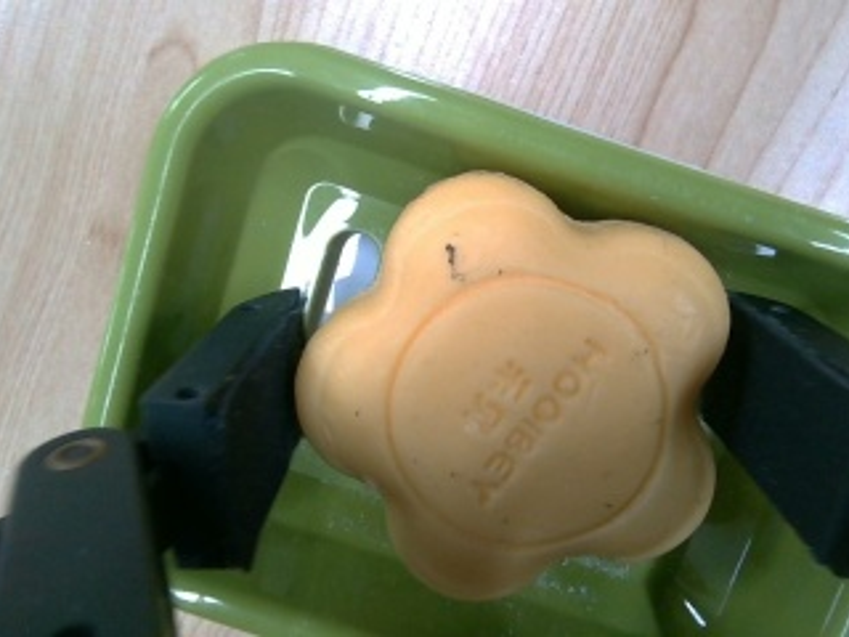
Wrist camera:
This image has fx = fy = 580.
Is the 10 centimetres finger gap too small to fit the soap?
=> no
camera frame: the location of the green dish at (306, 139) relative to the soap at (500, 378), as left/right, up/down, forward/back distances?
=> left: 3.1 centimetres, up: 3.9 centimetres, forward: 3.6 centimetres
